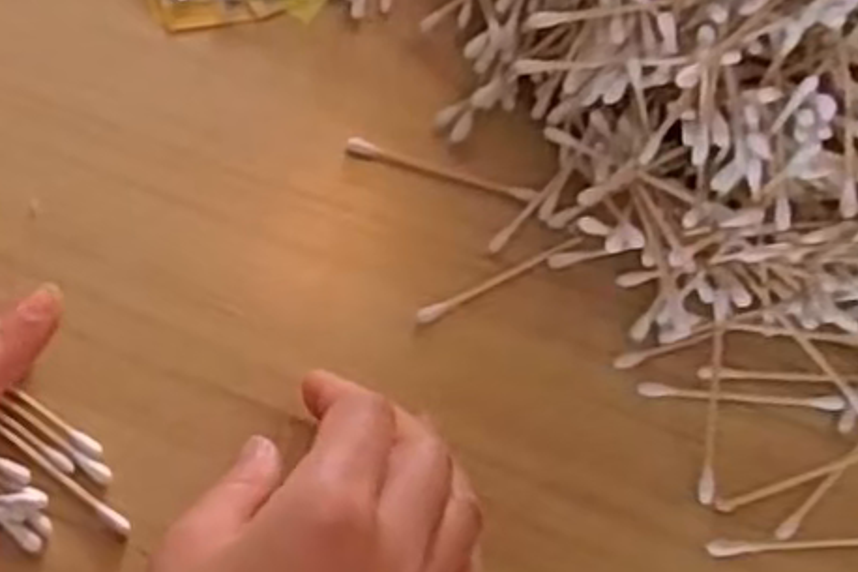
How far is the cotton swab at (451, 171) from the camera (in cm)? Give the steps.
Edge pixels: (343, 146), (533, 198)
Actual size ≈ 7.0 cm
Size in pixels = sqrt((533 - 343)^2 + (198 - 146)^2) = 197 px
Focal length ≈ 1200 px
Depth = focal length * actual size / size in pixels = 1200 * 7.0 / 197 = 42.6 cm
